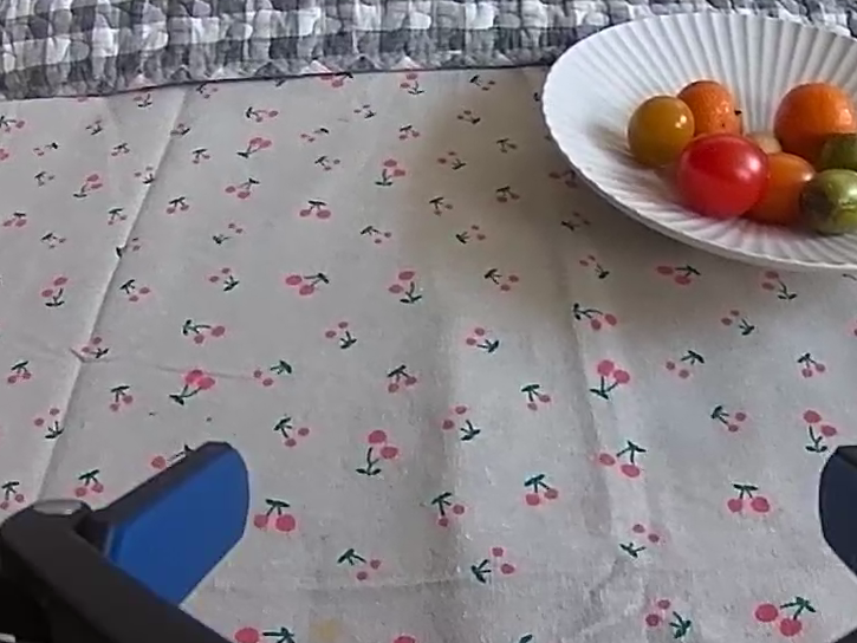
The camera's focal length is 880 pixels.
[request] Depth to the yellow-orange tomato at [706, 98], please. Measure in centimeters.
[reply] 40.5cm.
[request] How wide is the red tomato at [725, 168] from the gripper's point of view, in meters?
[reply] 0.039m.
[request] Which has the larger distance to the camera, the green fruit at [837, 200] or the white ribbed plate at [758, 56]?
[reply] The white ribbed plate.
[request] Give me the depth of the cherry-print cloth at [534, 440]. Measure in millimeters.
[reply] 296mm.
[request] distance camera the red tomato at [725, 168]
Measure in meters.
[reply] 0.352m.
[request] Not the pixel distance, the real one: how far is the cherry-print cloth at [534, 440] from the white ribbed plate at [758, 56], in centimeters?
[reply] 26.7cm.
